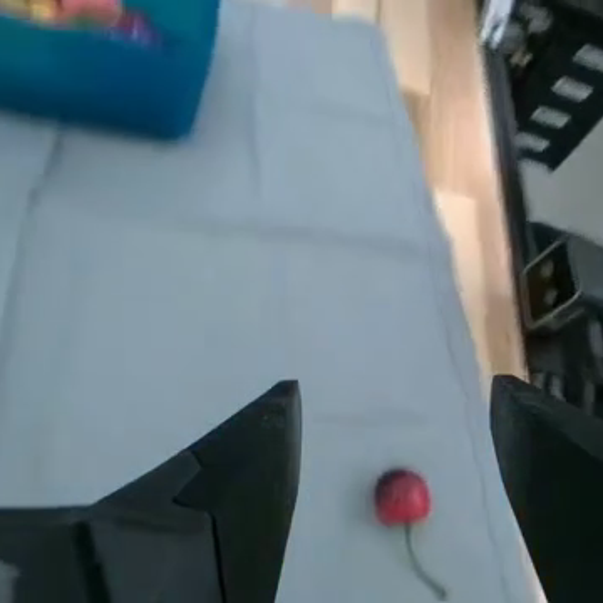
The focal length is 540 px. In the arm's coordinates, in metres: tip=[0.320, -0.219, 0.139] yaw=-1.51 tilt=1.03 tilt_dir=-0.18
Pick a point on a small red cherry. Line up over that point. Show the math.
Small red cherry: pixel (402, 499)
Spot straight below the gripper: (240, 551)
Gap right in the picture ≈ 0.066 m
Gap up in the picture ≈ 0.023 m
Picture right, in the arm's axes = (cos(yaw), sin(yaw)) = (cos(-1.51), sin(-1.51)) = (0.061, -0.998)
Picture up, in the arm's axes = (-sin(yaw), cos(yaw)) = (0.998, 0.061)
Move = gap right × picture right + gap up × picture up = 0.066 × (0.061, -0.998) + 0.023 × (0.998, 0.061) = (0.027, -0.064) m
New position = tip + move = (0.320, -0.219) + (0.027, -0.064) = (0.347, -0.283) m
Length of the move = √(0.027² + (-0.064)²) = 0.069 m
Lined up to begin with (within 0.02 m)? 0.069 ≥ 0.02, so no
